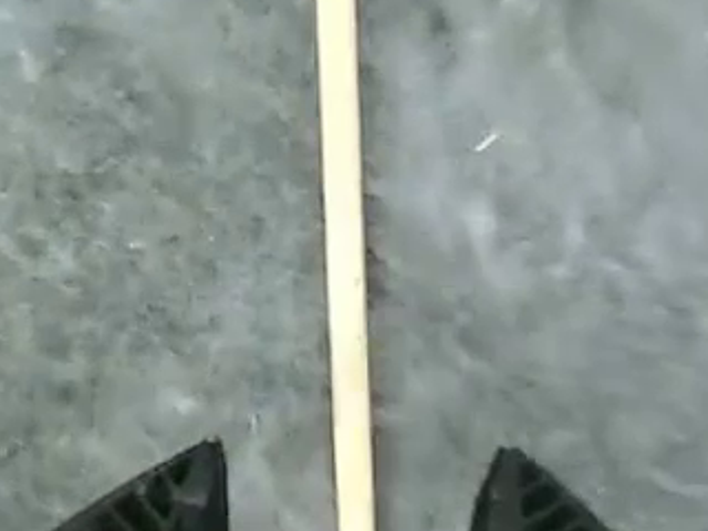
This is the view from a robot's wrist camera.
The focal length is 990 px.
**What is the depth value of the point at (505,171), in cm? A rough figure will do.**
16

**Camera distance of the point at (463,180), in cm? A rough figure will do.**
16

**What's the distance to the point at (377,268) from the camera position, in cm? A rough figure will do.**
16

